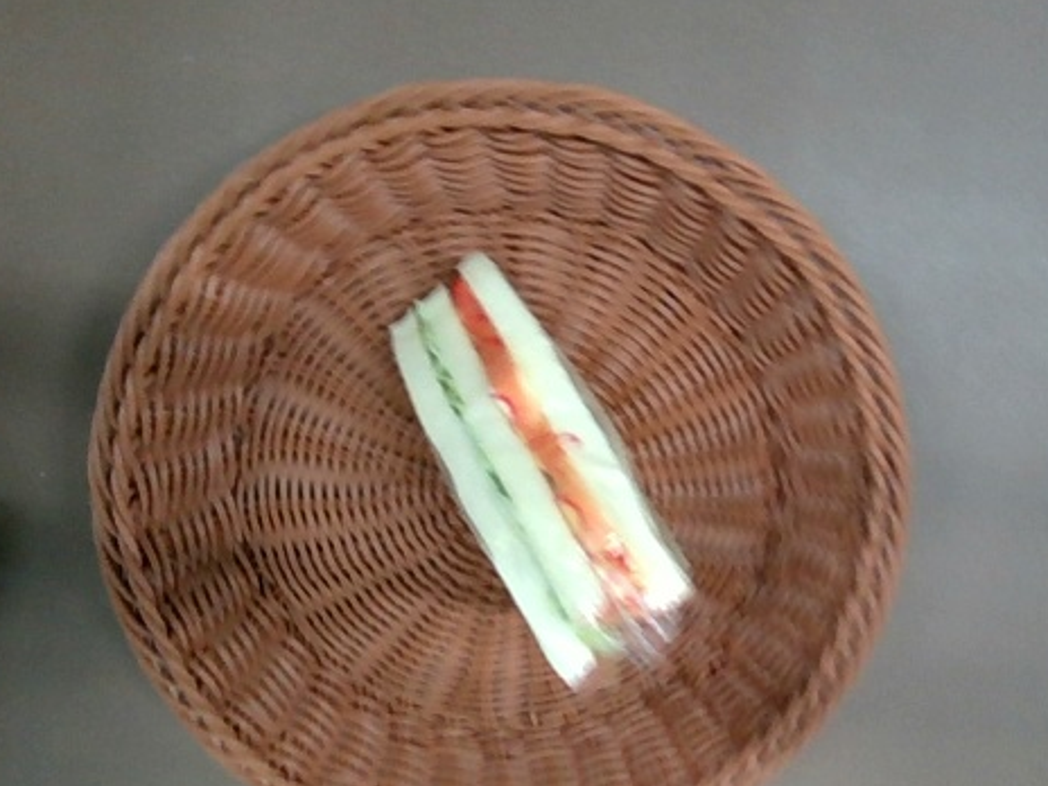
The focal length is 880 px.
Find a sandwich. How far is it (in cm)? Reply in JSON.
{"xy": [536, 468], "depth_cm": 27.2}
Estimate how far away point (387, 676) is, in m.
0.372
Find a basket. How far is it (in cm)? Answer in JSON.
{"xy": [222, 617], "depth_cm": 34.2}
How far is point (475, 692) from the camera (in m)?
0.376
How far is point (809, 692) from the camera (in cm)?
33.7
